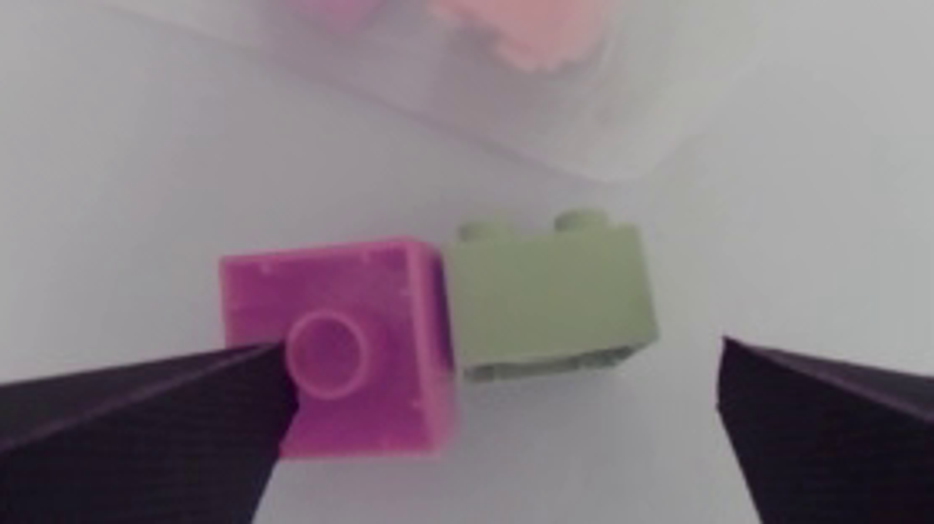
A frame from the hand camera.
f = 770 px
Between the pale green brick at (549, 300) and the magenta brick at (341, 344), what's the distance? About 3.0 cm.
Along the viewing direction, how far away is the pale green brick at (549, 300)? Roughly 9.9 cm.
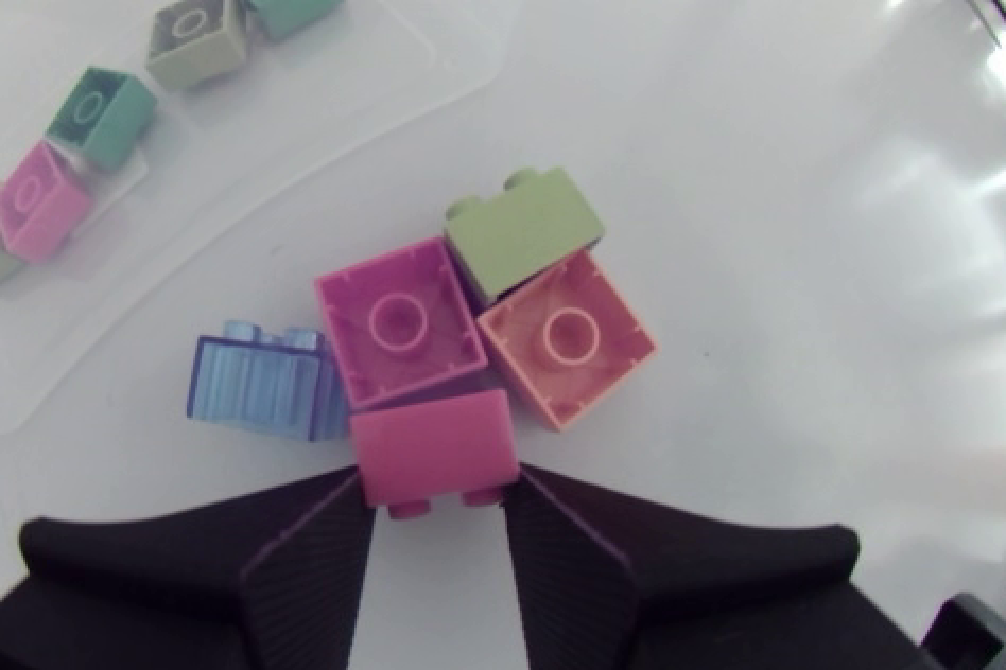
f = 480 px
Between the desk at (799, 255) and the pink brick at (431, 448), what's the distance? About 14.0 cm.
Along the viewing direction, how far away is the desk? Roughly 12.9 cm.
